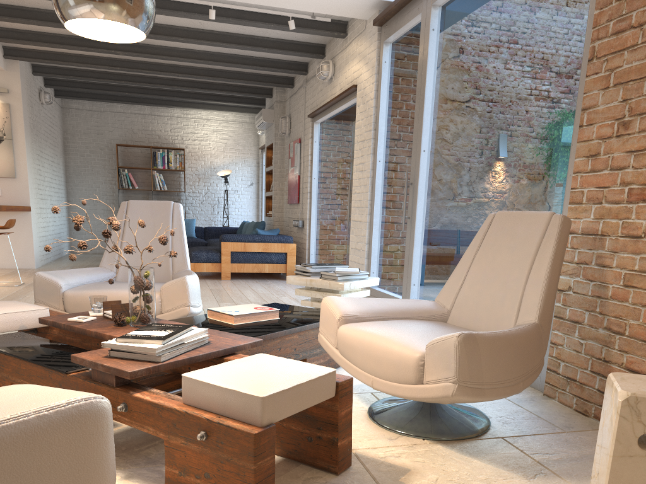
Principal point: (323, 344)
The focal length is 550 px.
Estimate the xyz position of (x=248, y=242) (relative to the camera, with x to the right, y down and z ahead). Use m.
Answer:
(-1.06, -1.44, 7.76)

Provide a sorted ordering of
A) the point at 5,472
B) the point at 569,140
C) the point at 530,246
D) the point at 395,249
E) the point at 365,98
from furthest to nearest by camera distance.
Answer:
1. the point at 365,98
2. the point at 395,249
3. the point at 569,140
4. the point at 530,246
5. the point at 5,472

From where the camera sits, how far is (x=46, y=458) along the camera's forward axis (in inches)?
44.3

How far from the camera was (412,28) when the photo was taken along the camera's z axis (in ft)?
15.6

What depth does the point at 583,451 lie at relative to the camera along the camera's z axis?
232cm

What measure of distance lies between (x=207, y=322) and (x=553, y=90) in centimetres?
231

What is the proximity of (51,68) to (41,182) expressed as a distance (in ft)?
5.68

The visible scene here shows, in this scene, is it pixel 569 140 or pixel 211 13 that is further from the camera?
pixel 211 13

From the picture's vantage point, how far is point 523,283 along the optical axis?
2.55 meters

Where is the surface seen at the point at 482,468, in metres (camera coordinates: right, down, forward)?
(0.62, 0.48, 2.13)

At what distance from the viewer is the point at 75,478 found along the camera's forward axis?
3.89 ft

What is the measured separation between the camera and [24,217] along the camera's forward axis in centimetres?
813

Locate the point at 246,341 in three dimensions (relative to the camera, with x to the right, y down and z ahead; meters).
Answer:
(-0.33, -0.01, 2.39)

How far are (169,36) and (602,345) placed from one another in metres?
6.10

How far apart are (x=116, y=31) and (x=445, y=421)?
2.02 m

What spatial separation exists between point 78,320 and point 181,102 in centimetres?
944

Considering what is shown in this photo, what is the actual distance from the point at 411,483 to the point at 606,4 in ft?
7.80

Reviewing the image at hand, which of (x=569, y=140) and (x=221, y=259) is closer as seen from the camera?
(x=569, y=140)

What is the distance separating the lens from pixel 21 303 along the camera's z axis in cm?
292

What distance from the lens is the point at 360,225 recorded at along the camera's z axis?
586 cm

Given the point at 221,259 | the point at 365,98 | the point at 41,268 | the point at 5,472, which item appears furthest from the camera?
the point at 41,268

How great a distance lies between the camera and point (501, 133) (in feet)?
11.6

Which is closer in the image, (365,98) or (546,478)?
(546,478)
